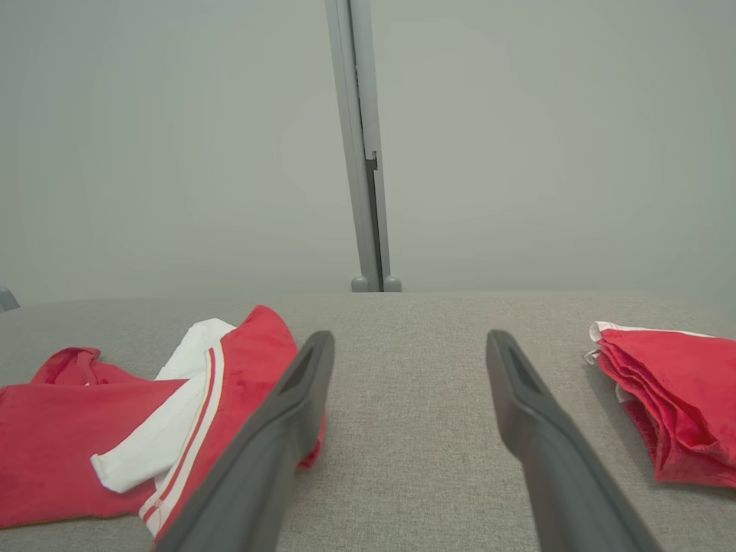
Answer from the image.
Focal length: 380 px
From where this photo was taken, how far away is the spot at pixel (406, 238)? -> The depth is 805 millimeters.
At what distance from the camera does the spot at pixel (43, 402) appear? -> It's about 322 millimeters away.
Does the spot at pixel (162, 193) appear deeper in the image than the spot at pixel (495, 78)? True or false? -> true
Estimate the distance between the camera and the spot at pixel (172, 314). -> Roughly 516 millimeters.
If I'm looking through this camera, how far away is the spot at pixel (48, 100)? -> About 805 millimeters from the camera.
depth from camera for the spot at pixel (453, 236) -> Somewhere near 784 millimeters.
